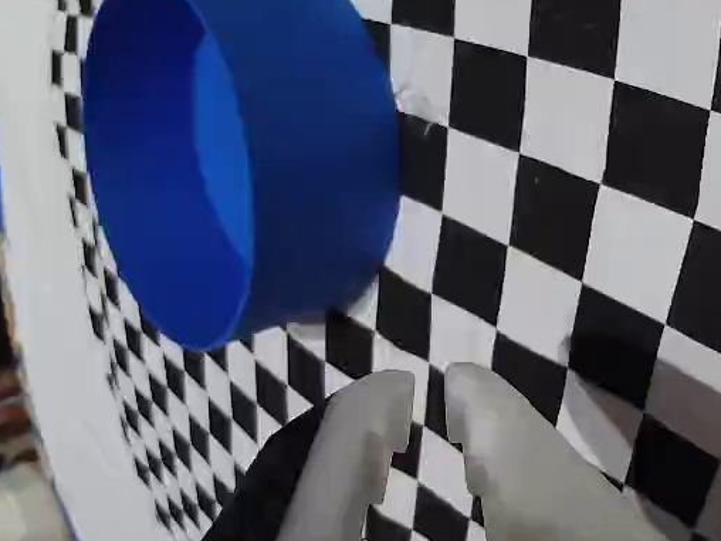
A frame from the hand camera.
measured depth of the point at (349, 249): 18 cm
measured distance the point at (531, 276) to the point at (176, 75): 14 cm
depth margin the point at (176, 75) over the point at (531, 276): 8 cm
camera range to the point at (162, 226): 24 cm
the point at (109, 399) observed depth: 44 cm
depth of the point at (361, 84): 17 cm
